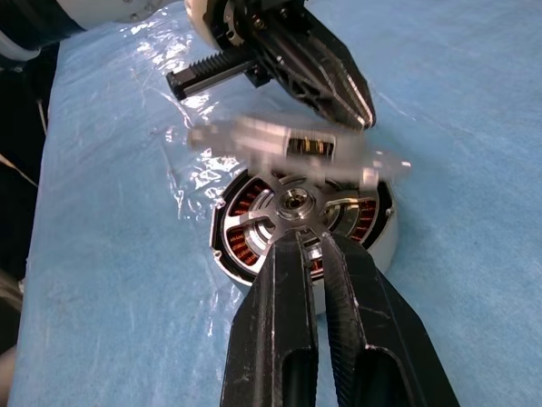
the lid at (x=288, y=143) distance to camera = 143 millimeters
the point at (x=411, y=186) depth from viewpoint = 207 millimeters
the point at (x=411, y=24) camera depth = 334 millimeters
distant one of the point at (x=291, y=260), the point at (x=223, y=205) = the point at (x=223, y=205)
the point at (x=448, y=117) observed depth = 236 millimeters
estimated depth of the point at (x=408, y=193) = 203 millimeters
